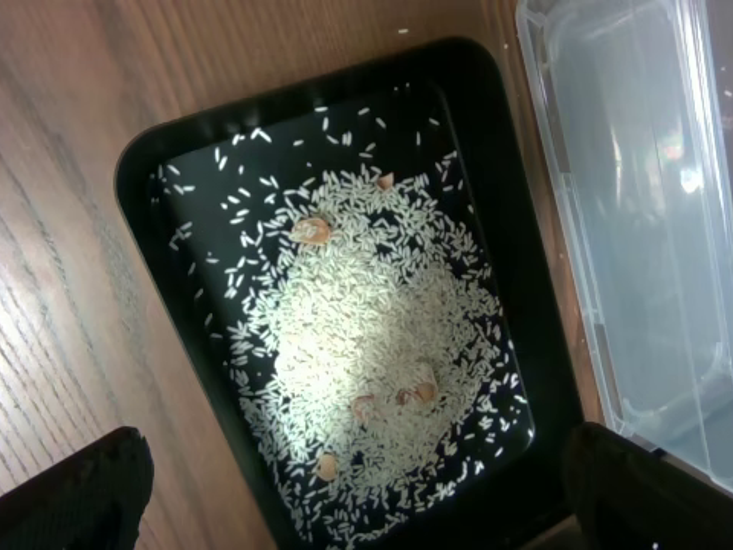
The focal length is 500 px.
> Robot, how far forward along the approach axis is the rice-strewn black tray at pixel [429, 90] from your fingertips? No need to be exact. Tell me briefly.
22 centimeters in the pointing direction.
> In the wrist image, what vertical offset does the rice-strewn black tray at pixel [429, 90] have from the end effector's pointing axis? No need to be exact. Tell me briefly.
Around 4 centimeters up, I think.
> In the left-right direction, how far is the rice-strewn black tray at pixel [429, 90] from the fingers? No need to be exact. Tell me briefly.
Something like 4 centimeters to the right.
